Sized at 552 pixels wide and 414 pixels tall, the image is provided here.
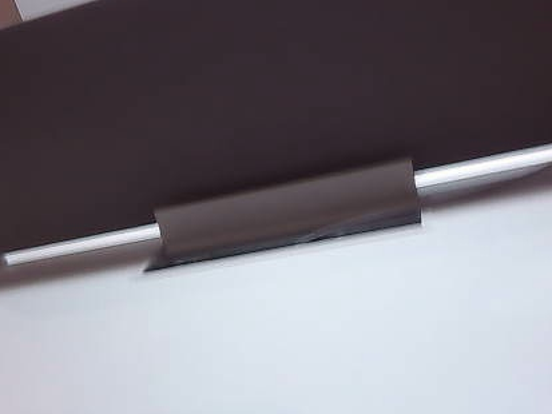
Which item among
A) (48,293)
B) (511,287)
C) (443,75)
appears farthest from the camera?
(48,293)

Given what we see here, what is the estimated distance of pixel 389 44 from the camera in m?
0.748

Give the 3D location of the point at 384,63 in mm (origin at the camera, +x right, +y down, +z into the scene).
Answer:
(133, -176, 759)

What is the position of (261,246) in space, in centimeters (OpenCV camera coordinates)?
(-1.9, 5.1, 77.9)

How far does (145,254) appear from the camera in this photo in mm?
876

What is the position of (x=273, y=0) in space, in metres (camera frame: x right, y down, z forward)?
(-0.003, -0.246, 0.745)

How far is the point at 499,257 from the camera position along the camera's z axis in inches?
23.10

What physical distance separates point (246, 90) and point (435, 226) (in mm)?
298

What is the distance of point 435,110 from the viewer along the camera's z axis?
2.546 ft

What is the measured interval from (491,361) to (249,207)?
456mm

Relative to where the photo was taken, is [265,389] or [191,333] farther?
[191,333]

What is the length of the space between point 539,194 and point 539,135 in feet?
0.383

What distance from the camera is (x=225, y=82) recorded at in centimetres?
79.7

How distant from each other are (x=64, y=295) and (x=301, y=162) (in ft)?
1.193

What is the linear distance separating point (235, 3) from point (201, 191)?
26.0cm

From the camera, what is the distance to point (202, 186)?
86.7 cm

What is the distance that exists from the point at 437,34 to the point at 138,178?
446mm

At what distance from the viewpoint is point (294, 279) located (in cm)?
66.3

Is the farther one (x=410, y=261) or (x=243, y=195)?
(x=243, y=195)

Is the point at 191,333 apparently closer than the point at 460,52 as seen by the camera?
Yes

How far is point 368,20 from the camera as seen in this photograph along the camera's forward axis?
74.0 centimetres

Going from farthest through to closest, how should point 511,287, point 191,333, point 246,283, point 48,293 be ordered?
point 48,293 → point 246,283 → point 191,333 → point 511,287

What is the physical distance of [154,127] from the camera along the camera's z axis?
83.9 cm
